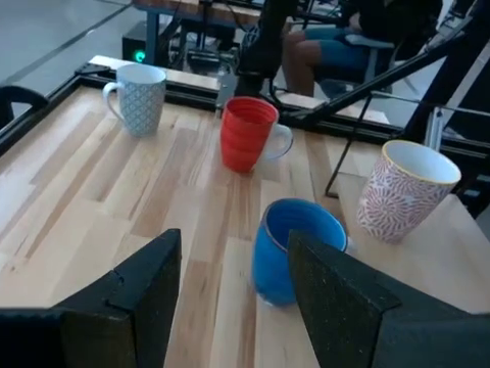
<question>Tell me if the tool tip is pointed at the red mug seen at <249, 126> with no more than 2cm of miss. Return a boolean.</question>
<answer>false</answer>
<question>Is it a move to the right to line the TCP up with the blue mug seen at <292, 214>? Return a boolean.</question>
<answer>true</answer>
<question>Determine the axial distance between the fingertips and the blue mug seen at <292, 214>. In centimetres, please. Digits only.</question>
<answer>24.4</answer>
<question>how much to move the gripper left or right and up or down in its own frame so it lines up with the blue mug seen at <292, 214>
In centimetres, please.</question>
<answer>8.3 right and 10.1 down</answer>
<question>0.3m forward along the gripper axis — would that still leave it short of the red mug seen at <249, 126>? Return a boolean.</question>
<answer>true</answer>
